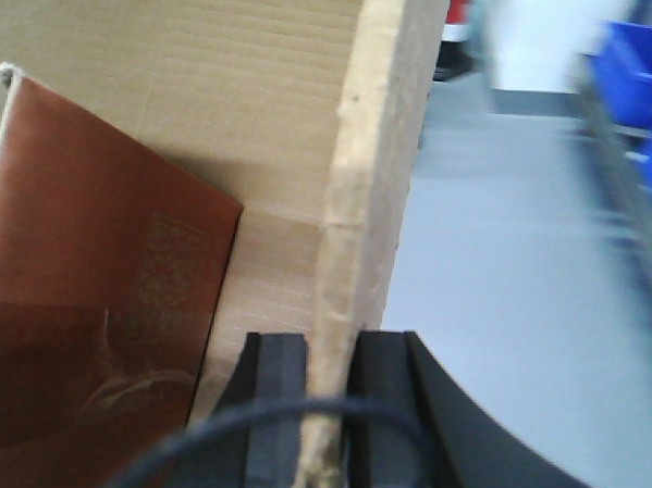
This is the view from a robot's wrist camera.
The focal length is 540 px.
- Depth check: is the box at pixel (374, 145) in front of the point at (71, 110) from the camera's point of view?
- yep
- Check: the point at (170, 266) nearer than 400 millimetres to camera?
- yep
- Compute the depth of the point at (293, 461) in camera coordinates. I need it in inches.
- approx. 3.1 inches
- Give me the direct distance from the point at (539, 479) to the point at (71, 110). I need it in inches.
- approx. 6.4 inches
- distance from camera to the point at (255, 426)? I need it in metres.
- approx. 0.082 metres
